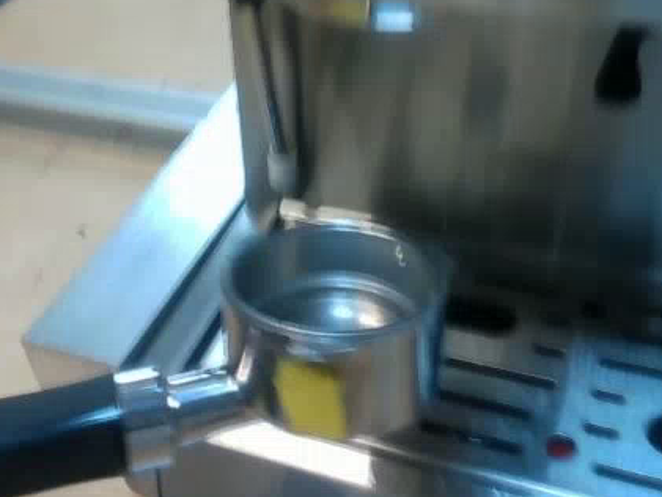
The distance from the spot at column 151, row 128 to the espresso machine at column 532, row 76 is 28.3 centimeters.
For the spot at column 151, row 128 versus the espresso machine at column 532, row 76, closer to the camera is the espresso machine at column 532, row 76.
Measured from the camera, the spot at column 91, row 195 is 56.4 centimeters away.
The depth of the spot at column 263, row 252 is 26.9 centimeters.
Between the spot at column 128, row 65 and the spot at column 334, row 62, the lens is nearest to the spot at column 334, row 62.
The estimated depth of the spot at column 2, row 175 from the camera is 58.9 centimeters.
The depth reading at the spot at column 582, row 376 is 35.5 centimeters.
